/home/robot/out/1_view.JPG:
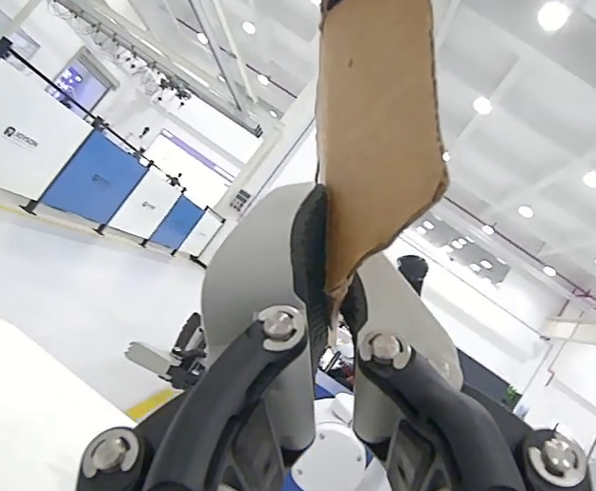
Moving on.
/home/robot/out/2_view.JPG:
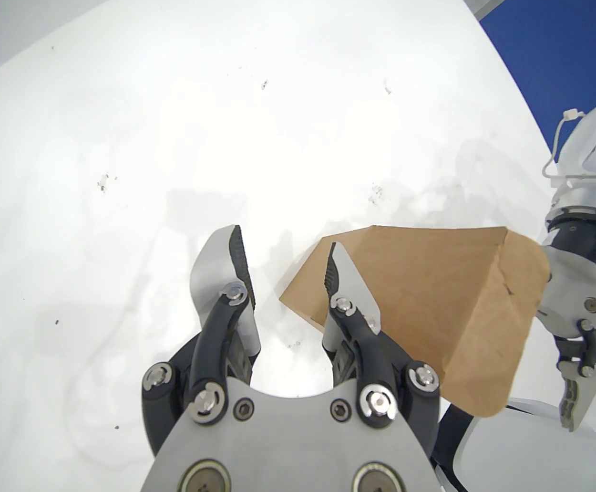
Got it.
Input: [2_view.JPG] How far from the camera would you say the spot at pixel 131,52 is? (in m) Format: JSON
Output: {"answer_m": 0.18}
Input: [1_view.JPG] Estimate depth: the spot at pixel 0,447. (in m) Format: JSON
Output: {"answer_m": 0.49}
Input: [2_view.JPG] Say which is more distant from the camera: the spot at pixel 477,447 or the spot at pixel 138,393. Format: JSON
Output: {"answer": "spot at pixel 477,447"}
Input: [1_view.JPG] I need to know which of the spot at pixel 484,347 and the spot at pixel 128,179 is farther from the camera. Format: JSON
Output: {"answer": "spot at pixel 484,347"}
